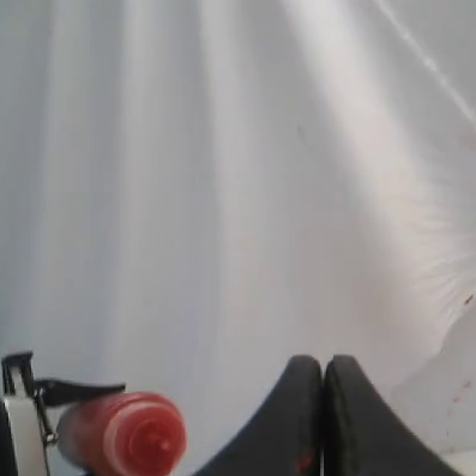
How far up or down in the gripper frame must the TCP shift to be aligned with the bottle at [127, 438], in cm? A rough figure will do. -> 21 centimeters down.
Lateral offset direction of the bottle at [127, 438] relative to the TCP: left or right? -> Left.
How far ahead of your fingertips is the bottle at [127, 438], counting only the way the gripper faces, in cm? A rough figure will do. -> Approximately 27 centimeters.
